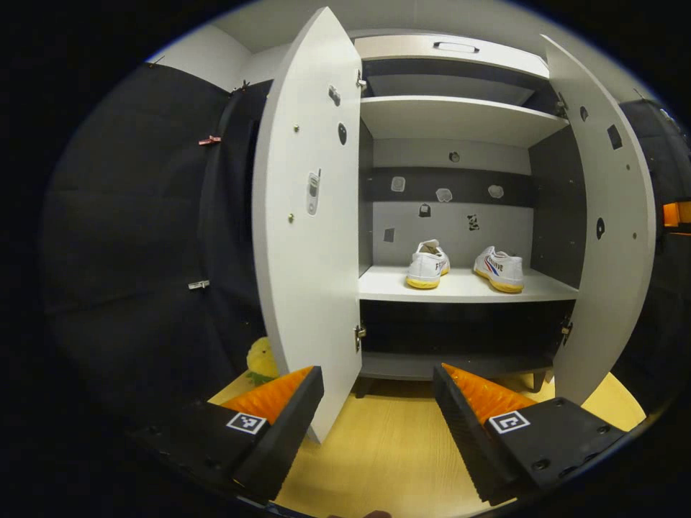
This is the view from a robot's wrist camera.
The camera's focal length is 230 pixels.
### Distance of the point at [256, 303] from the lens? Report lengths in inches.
35.9 in

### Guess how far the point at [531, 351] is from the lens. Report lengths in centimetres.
36.9 cm

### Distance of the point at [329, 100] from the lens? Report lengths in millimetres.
232 mm

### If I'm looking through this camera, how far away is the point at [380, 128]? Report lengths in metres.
0.533 m

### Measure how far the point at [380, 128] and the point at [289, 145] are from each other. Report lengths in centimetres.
48.1 cm

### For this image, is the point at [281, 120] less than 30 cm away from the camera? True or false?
true

